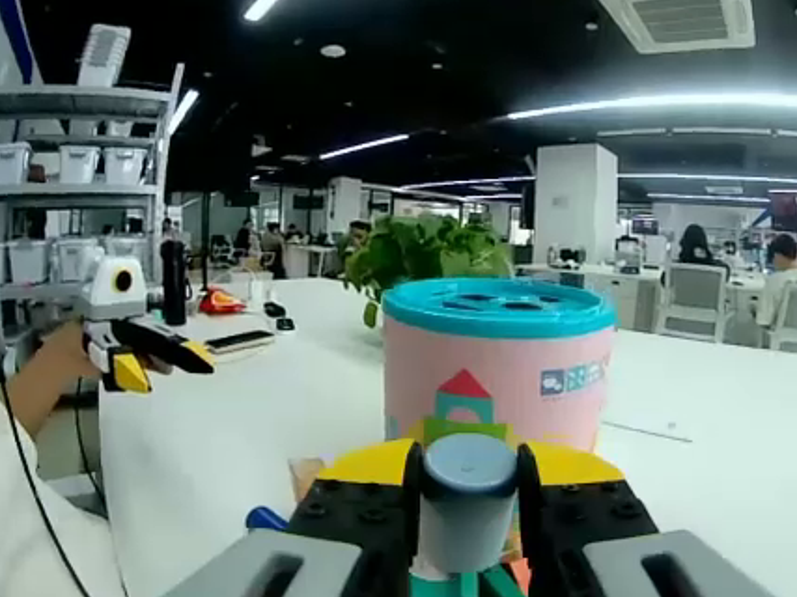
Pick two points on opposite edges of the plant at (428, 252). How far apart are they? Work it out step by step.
True size ≈ 33.9 cm
Opposite edges: (344, 285), (488, 229)
Apparent size = √((488 − 344)² + (285 − 229)²) = 155 px
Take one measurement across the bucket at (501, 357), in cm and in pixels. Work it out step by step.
True size ≈ 16.9 cm
Opposite edges: (385, 359), (607, 365)
Apparent size = √((607 − 385)² + (365 − 359)²) = 222 px
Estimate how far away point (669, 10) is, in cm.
178.0
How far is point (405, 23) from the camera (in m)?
2.696
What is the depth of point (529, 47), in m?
2.944
